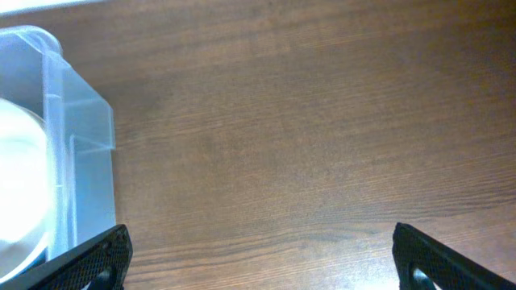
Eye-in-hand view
Along the gripper's own axes, the container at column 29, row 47 is offset from the fingertips by 8.6 inches left, 2.0 inches up and 7.6 inches forward.
